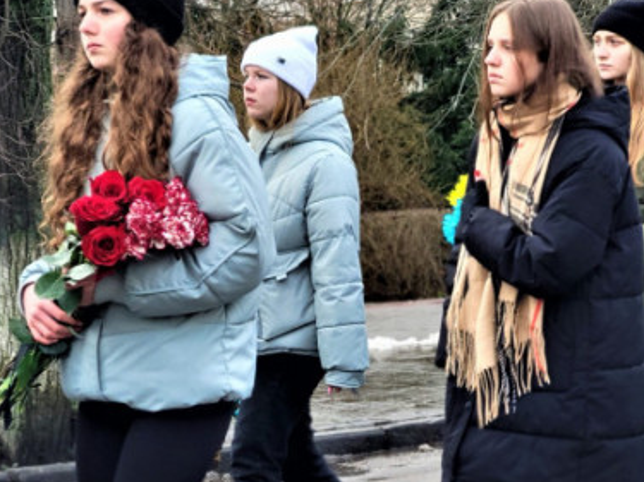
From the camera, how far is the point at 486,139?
12.5ft

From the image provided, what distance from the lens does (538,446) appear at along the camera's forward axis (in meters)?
3.49

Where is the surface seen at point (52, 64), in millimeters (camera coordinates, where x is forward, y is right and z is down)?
(8731, -1549, -1017)

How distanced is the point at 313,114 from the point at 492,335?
5.80 ft

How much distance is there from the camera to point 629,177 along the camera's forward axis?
3.67m

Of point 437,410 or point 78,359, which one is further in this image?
point 437,410

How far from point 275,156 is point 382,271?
16.8 meters

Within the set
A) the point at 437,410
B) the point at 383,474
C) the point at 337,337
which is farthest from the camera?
the point at 437,410

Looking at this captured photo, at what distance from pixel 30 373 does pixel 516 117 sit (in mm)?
1331

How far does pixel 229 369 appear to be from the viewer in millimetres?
3509

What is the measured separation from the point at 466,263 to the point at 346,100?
60.8 ft

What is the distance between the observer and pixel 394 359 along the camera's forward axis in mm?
13860

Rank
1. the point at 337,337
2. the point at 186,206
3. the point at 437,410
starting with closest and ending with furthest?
the point at 186,206
the point at 337,337
the point at 437,410

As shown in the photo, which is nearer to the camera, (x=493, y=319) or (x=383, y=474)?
(x=493, y=319)

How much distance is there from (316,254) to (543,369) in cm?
163

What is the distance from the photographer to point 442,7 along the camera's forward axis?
12939 mm

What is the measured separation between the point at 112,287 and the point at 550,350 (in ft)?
3.36

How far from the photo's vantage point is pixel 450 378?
3.77 m

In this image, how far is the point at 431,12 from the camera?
1394 centimetres

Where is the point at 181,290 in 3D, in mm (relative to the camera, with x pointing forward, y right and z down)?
(3434, -319, 113)

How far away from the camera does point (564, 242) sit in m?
3.48

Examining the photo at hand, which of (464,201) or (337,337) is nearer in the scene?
(464,201)

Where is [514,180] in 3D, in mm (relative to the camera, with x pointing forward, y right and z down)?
(3673, 462, -144)
